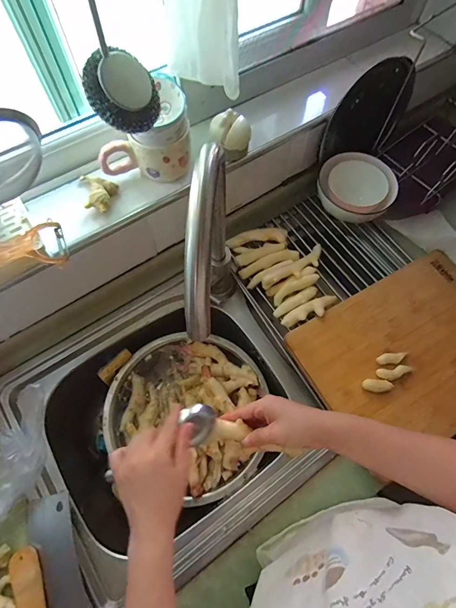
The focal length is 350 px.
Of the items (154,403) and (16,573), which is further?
(154,403)

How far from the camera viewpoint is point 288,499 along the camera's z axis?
0.535 meters

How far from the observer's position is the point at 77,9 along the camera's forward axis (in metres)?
0.588

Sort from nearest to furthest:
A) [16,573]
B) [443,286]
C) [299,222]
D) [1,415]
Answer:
[16,573]
[1,415]
[443,286]
[299,222]

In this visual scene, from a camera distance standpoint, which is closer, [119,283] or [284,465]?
[284,465]

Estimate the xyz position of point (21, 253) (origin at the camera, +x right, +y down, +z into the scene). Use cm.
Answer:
(-26.8, -6.6, 45.8)

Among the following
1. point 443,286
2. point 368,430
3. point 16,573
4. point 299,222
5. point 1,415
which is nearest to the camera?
point 368,430

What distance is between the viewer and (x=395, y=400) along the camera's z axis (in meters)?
0.563

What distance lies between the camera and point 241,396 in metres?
0.638

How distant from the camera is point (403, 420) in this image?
0.552 metres

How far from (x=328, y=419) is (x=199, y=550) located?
0.291 meters

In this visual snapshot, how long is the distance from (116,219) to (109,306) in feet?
0.574

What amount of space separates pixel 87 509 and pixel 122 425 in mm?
189

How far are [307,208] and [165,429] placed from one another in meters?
0.545

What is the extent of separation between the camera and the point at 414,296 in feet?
2.047

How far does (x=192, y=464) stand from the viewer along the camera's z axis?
59.6 centimetres

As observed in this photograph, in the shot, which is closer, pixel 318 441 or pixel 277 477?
pixel 318 441

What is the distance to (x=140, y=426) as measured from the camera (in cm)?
64.5

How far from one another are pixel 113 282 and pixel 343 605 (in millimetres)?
551

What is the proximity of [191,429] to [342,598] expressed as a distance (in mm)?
210

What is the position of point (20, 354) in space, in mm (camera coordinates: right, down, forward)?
(-353, 85, 596)

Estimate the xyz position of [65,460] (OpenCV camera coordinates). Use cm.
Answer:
(-31.5, 30.5, 68.0)

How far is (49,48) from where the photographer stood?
1.503 ft
